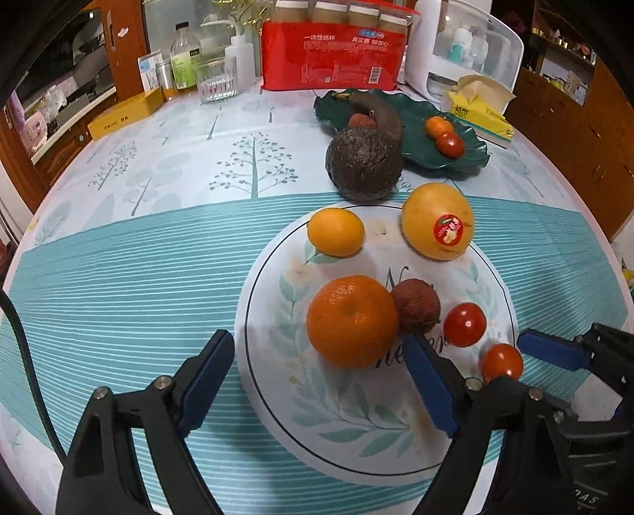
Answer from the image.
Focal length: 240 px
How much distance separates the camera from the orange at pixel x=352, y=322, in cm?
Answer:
10 centimeters
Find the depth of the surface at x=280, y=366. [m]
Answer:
0.13 meters
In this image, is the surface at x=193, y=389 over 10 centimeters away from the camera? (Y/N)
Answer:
N
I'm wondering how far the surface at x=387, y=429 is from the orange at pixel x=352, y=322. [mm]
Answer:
67 millimeters
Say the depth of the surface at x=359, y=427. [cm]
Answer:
11 centimeters
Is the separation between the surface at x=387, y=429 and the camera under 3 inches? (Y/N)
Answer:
N
